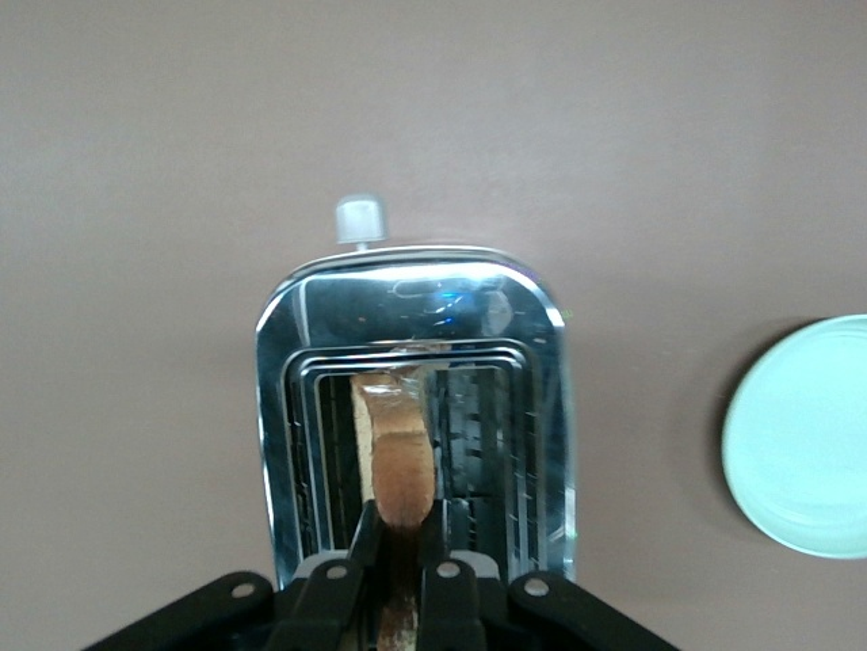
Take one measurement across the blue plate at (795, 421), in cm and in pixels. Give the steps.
Actual span ~ 17.8 cm
Opposite edges: (794, 334), (794, 548)
Apparent span = 548 - 334 = 214 px
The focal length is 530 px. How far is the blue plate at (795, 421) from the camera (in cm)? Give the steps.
Distance from the camera = focal length * actual span / apparent span = 530 * 17.8 / 214 = 44.1 cm
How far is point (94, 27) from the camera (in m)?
0.399
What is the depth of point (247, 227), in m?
0.418
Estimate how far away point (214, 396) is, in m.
0.440
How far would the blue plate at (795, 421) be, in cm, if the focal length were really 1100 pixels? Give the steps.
Distance from the camera = focal length * actual span / apparent span = 1100 * 17.8 / 214 = 91.5 cm
